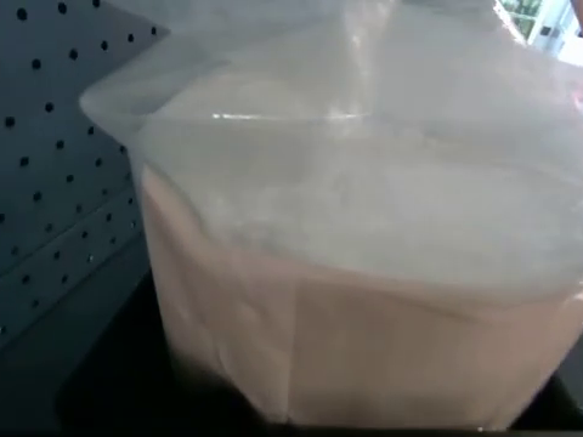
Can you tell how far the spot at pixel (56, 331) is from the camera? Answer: 28.2 cm
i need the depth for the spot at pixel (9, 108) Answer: 22.4 cm
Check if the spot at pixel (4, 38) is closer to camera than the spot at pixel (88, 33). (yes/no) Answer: yes
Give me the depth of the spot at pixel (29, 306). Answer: 27.5 cm
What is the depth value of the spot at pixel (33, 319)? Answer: 28.1 cm
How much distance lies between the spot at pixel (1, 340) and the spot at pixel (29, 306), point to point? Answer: 2.5 cm
